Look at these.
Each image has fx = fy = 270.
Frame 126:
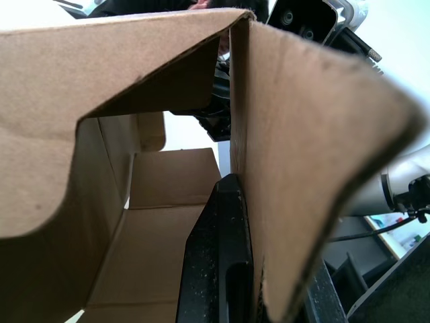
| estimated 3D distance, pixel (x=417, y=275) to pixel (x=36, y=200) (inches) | 11.4 |
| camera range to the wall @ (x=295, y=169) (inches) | 2.0 |
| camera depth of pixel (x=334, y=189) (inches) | 1.5 |
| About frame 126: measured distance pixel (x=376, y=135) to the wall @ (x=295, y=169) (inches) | 0.6 |
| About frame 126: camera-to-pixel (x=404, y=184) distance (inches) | 11.4 |
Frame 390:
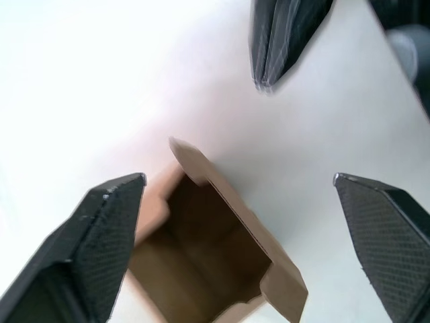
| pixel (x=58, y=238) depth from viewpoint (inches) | 2.3 |
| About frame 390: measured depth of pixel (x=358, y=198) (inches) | 3.3 |
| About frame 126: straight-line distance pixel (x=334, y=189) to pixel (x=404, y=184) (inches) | 12.5 |
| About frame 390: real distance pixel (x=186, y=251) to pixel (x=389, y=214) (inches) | 6.5 |
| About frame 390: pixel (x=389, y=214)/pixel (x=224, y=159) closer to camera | pixel (x=389, y=214) |
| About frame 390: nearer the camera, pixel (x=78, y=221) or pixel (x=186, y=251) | pixel (x=78, y=221) |
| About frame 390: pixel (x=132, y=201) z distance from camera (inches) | 3.3 |
